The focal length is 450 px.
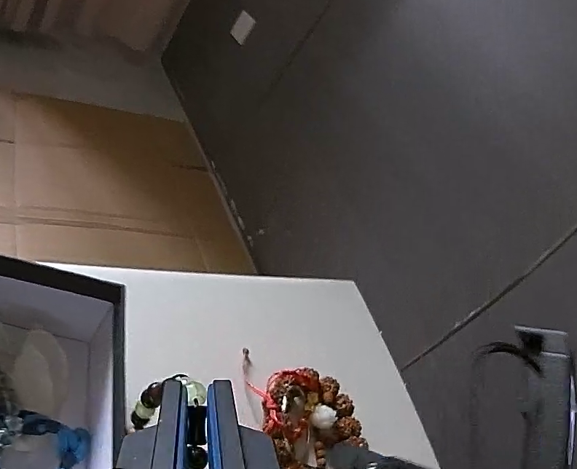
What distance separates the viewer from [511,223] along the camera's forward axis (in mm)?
657

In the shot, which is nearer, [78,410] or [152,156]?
[78,410]

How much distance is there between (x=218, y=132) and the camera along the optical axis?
1.27m

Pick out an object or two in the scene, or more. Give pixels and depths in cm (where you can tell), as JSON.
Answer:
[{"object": "black box", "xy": [111, 354], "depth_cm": 18.9}, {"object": "blue bracelet", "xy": [52, 444]}, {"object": "dark-and-green bead bracelet", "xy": [150, 400]}]

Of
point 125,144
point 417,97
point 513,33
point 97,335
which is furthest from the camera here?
point 125,144

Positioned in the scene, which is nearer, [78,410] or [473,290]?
[78,410]

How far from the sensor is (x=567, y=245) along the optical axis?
0.58 meters

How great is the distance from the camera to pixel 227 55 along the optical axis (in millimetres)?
1280

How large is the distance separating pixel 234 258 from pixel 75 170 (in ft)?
1.43

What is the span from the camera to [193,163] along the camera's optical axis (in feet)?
4.10

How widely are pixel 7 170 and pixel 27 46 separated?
639 mm

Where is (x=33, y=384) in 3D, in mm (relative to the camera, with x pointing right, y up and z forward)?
(-122, -73, 184)

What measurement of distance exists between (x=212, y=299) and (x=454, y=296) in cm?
52.4

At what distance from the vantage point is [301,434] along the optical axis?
28.2 cm

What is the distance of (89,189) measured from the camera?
94.7 centimetres

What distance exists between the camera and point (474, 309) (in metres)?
0.69

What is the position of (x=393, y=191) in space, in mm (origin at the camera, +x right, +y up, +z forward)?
(200, 81, 831)

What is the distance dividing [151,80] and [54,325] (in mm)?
1427
